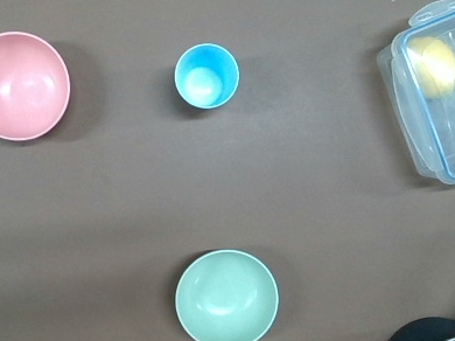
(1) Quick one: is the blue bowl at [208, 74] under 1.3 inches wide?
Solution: no
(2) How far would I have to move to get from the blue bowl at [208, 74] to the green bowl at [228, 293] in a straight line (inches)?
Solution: 11.8 inches
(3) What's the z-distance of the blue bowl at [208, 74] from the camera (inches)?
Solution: 23.4 inches
